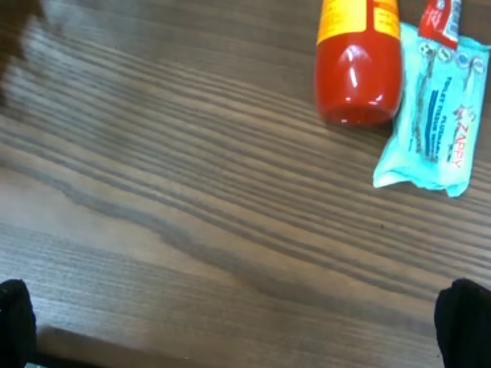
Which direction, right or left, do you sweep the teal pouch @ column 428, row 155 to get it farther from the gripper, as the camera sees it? right
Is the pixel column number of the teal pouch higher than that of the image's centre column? yes
